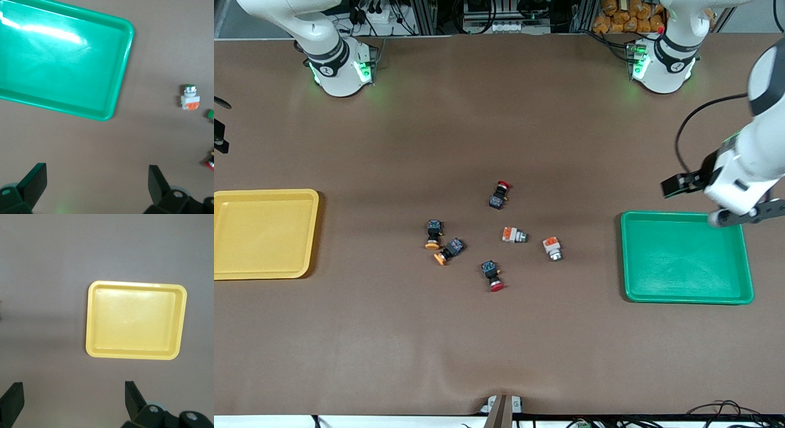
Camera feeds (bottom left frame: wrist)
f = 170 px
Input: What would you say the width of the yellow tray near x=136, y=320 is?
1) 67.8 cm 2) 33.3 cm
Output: 2
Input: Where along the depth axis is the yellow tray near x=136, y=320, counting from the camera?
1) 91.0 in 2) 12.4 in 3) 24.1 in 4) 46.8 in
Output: 3
